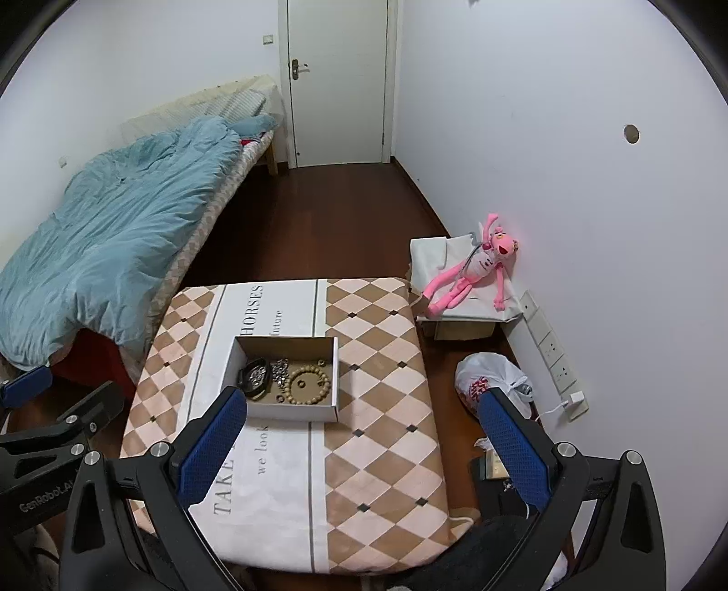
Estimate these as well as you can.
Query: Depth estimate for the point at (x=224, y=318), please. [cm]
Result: That's 54.8 cm.
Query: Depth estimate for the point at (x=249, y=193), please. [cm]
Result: That's 194.9 cm.
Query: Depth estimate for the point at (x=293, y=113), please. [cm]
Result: That's 187.6 cm.
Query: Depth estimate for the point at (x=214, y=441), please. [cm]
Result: That's 7.8 cm.
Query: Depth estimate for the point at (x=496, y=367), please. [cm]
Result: That's 80.9 cm.
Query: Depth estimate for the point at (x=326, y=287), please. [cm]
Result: That's 61.3 cm.
